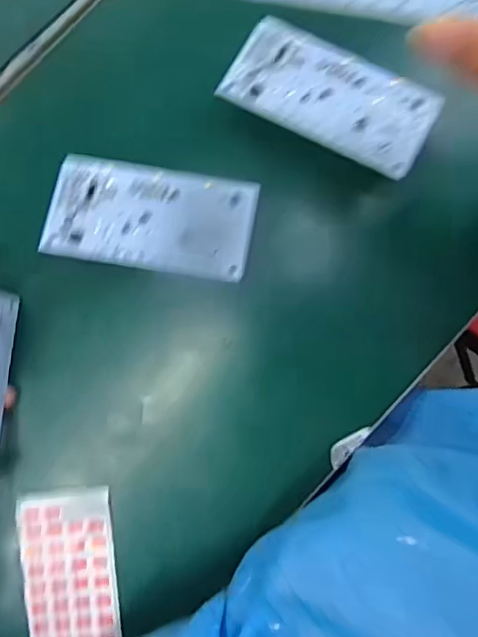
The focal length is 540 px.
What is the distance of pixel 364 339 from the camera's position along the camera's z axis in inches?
17.85

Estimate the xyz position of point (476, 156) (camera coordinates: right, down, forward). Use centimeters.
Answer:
(15.3, -10.6, 34.2)

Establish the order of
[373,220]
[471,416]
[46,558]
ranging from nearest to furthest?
[471,416], [46,558], [373,220]

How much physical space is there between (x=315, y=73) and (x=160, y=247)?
13.5 cm

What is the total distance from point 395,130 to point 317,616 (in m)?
0.237

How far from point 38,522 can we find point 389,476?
0.193 metres

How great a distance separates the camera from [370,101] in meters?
0.298

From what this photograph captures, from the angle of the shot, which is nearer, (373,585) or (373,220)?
(373,585)

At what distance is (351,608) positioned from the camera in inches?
7.70

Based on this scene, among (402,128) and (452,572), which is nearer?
(452,572)

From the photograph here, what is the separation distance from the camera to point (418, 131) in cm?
29.4

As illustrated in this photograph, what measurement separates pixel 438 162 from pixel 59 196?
250 millimetres

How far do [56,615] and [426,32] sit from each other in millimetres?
338

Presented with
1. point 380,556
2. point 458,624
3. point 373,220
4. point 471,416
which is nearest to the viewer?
point 458,624

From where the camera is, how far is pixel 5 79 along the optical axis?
314mm

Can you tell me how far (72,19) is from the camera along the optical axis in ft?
1.038

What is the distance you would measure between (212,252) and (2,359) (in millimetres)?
132

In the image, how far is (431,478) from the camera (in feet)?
0.835

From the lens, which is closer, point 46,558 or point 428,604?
point 428,604

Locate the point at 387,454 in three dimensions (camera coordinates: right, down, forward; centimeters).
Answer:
(7.6, 6.8, 29.1)

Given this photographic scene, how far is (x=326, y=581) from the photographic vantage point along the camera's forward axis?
208 millimetres

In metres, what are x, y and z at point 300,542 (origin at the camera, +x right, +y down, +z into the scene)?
(0.025, 0.090, 0.233)

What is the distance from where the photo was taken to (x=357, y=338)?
0.458m
